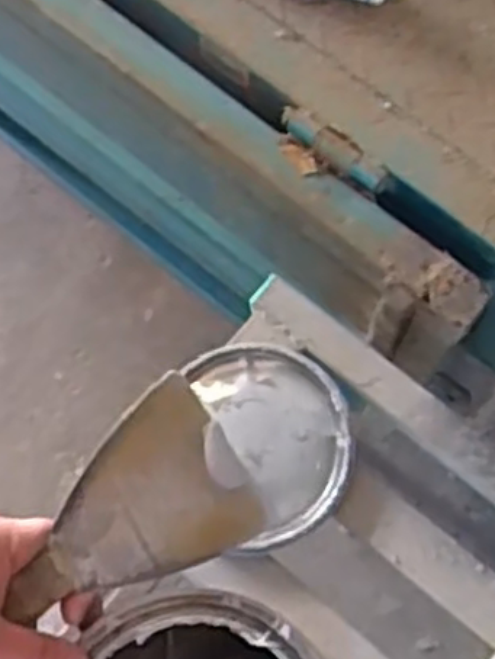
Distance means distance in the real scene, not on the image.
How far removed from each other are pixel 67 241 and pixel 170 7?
0.767 metres

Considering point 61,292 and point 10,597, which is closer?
point 10,597

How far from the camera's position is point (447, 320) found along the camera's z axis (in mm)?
663

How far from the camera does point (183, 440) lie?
0.485m

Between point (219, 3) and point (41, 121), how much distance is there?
1.286 ft

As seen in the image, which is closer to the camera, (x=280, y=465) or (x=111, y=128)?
(x=280, y=465)

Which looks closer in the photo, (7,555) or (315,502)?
(7,555)

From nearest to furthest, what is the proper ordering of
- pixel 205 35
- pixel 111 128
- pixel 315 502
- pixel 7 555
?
pixel 7 555, pixel 315 502, pixel 205 35, pixel 111 128

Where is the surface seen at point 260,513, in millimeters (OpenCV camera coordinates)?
(8, 96, 492)

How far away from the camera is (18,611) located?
0.466 metres

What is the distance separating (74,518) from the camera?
0.478 metres

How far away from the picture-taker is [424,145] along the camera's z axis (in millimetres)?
685

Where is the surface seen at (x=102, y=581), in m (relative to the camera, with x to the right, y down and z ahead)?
(-0.072, 0.126, 0.481)

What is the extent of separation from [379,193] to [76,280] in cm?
84.3

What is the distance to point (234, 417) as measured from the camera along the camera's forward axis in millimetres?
660

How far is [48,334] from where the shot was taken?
56.60 inches

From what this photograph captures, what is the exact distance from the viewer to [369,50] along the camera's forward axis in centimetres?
71.8

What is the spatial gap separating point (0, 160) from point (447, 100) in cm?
99.6

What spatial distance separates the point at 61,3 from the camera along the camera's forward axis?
0.760 meters

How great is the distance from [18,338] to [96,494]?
100.1cm

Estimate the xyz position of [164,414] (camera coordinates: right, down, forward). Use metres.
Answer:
(-0.042, 0.043, 0.484)

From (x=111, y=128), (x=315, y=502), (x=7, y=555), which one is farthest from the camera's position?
(x=111, y=128)

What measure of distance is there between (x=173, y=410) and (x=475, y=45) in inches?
16.57
